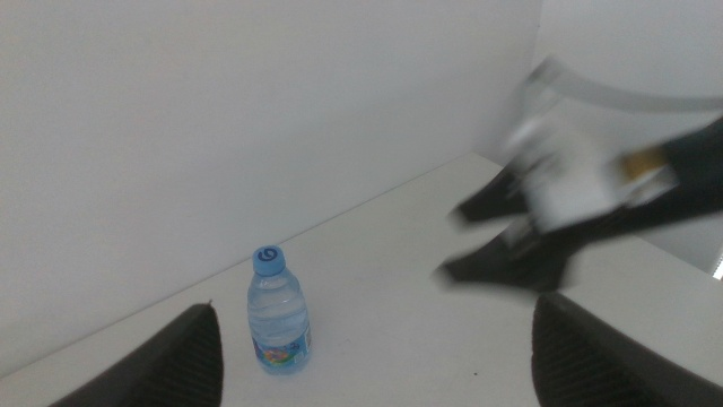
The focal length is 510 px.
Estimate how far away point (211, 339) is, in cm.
10.9
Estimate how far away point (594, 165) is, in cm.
31.6
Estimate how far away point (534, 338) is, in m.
0.118
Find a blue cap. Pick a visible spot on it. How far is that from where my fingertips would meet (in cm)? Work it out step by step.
Where the fingertips would meet: at (383, 329), depth ≈ 11.9 cm
Blue cap: at (269, 261), depth ≈ 49.3 cm
Ahead = object depth - fingertip depth = 49.3 - 11.9 = 37.4 cm
Right of the fingertips ≈ -9.8 cm
Down from the fingertips ≈ 2.5 cm
Straight-line distance = sqrt(ahead^2 + right^2 + down^2) = sqrt(37.4^2 + (-9.8)^2 + 2.5^2) = 38.7 cm
